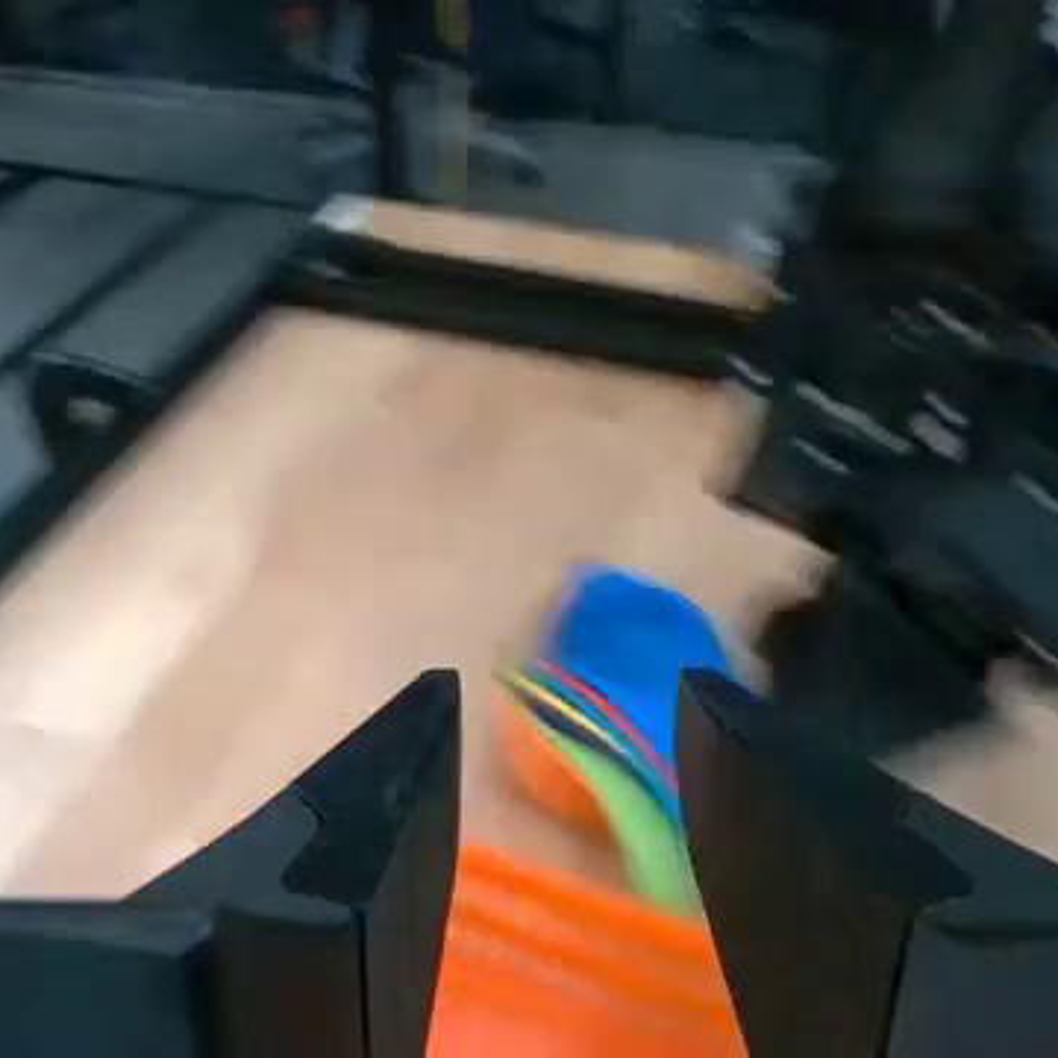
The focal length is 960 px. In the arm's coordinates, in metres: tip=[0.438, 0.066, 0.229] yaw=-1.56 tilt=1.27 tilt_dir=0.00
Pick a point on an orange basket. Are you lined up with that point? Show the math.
Orange basket: at (580, 974)
Where the gripper would land if lowered straight down: below the image
Error right in the image ~ 0.028 m
Error up in the image ~ 0.076 m
Image right, in the arm's axes = (cos(yaw), sin(yaw)) = (cos(-1.56), sin(-1.56)) = (0.011, -1.000)
Image up, in the arm's axes = (-sin(yaw), cos(yaw)) = (1.000, 0.011)
Move = error right * image right + error up * image up = 0.028 * (0.011, -1.000) + 0.076 * (1.000, 0.011) = (0.076, -0.027) m
New position = tip + move = (0.438, 0.066) + (0.076, -0.027) = (0.514, 0.039) m
Distance to move = sqrt(0.076**2 + (-0.027)**2) = 0.081 m
Lined up (within 0.02 m)? 0.081 >= 0.02, so no
